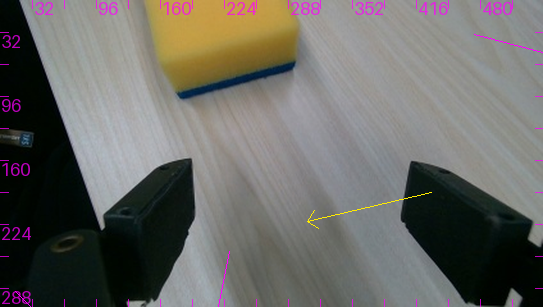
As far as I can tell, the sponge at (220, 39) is 13.0 cm from the camera.
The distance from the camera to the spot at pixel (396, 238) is 13.7 cm.
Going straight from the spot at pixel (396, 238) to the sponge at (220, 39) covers 12.8 cm.
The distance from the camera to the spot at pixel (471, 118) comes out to 15.6 cm.
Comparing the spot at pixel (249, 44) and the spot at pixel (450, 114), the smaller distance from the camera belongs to the spot at pixel (249, 44).
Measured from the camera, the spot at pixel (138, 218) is 6.0 cm away.
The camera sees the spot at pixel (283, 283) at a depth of 13.0 cm.
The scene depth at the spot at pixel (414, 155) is 15.0 cm.
